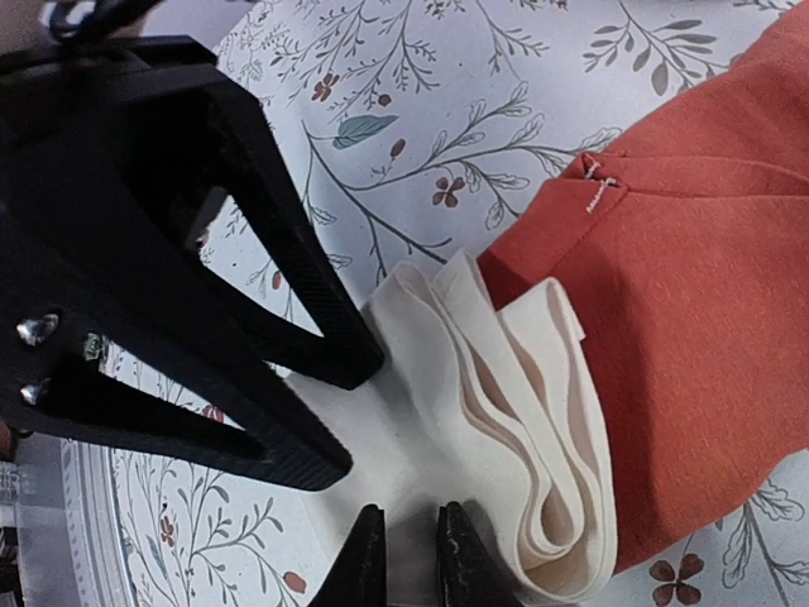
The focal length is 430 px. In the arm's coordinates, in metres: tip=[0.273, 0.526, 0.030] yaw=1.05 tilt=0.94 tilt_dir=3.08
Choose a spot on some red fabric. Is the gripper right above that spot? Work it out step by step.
Red fabric: at (684, 271)
Spot straight below the gripper: (418, 519)
Gap right in the picture ≈ 0.069 m
Gap up in the picture ≈ 0.047 m
Picture right, in the arm's axes = (cos(yaw), sin(yaw)) = (cos(1.05), sin(1.05)) = (0.498, 0.867)
Picture up, in the arm's axes = (-sin(yaw), cos(yaw)) = (-0.867, 0.498)
Move = gap right * picture right + gap up * picture up = 0.069 * (0.498, 0.867) + 0.047 * (-0.867, 0.498) = (-0.006, 0.083) m
Goal = tip + move = (0.273, 0.526) + (-0.006, 0.083) = (0.267, 0.609) m
Length of the move = sqrt((-0.006)^2 + 0.083^2) = 0.083 m
Lined up (within 0.02 m)? 0.083 >= 0.02, so no
